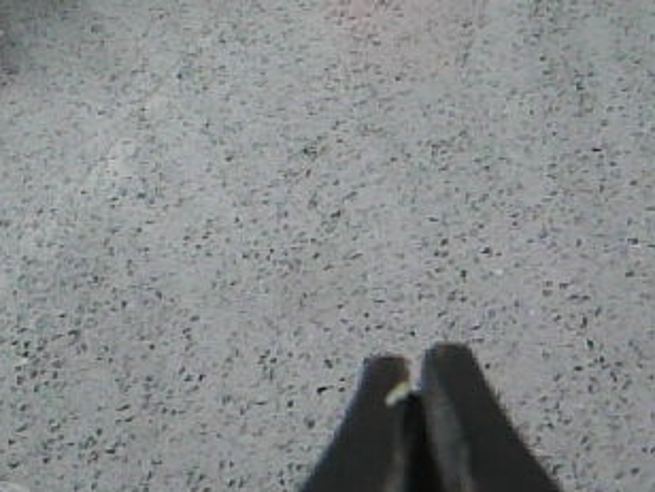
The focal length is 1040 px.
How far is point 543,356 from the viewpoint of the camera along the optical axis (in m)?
0.298

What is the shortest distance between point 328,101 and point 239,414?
0.134 metres

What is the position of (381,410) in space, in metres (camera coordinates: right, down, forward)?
(0.005, 0.015, 0.099)

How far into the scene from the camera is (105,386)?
33.9 centimetres

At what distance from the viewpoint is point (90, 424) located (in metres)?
0.331

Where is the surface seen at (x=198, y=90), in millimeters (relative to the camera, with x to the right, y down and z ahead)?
(-52, -63, 424)

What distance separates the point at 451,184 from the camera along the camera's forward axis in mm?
351

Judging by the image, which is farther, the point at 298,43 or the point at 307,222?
the point at 298,43

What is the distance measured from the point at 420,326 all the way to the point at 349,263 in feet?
0.121

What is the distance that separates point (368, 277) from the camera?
1.101 feet

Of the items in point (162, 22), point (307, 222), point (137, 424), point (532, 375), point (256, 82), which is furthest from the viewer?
point (162, 22)

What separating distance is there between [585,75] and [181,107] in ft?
0.525

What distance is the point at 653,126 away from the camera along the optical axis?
1.117 feet

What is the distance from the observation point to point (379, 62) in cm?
40.4

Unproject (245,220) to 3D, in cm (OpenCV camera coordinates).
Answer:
(-2.8, -0.9, 36.9)

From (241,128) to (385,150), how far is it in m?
0.062

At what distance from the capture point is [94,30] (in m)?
0.475

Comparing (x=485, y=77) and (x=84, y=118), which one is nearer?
(x=485, y=77)

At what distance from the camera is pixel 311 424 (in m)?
0.307

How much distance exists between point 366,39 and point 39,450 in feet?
0.637

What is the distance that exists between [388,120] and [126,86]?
0.123 m

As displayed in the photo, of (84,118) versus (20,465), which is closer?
(20,465)

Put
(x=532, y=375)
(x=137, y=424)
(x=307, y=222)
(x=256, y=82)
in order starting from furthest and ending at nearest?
(x=256, y=82) → (x=307, y=222) → (x=137, y=424) → (x=532, y=375)
